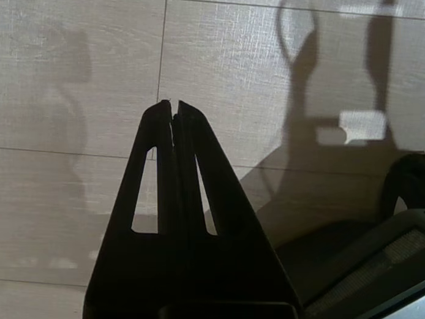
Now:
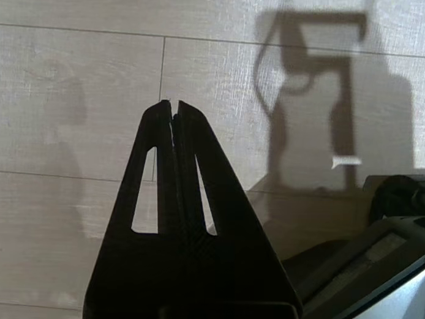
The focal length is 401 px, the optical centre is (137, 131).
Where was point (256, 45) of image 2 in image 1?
[270, 8]
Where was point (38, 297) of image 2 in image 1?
[34, 274]
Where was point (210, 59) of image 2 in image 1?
[217, 24]
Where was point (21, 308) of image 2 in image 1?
[18, 284]
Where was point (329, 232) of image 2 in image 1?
[338, 209]
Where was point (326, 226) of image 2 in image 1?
[335, 203]
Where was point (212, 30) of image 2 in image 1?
out of view
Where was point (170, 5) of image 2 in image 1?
out of view
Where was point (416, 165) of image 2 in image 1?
out of view
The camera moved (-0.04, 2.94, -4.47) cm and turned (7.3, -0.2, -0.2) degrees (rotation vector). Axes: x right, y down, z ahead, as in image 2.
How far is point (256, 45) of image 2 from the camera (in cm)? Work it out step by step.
In image 1: (270, 8)
Lens distortion: small
Without the rotation = (270, 8) rotated by (-7.3, 0.2, 0.2) degrees = (268, 62)
Parallax in y = 62 − 45 = 17 px
Pixels from centre = 62 − 131 = -69 px
Depth = (focal length × move down − pixels from centre × move ahead) ÷ parallax = (401 × 2.94 − (-69) × (-4.47)) ÷ 17 = (1178.94 − 308.43) ÷ 17 = 870.51 ÷ 17 = 51.2 cm
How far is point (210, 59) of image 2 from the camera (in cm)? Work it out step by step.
In image 1: (217, 24)
Lens distortion: small
Without the rotation = (217, 24) rotated by (-7.3, 0.2, 0.2) degrees = (217, 77)
Parallax in y = 77 − 59 = 18 px
Pixels from centre = 77 − 131 = -54 px
Depth = (focal length × move down − pixels from centre × move ahead) ÷ parallax = (401 × 2.94 − (-54) × (-4.47)) ÷ 18 = (1178.94 − 241.38) ÷ 18 = 937.56 ÷ 18 = 52.1 cm
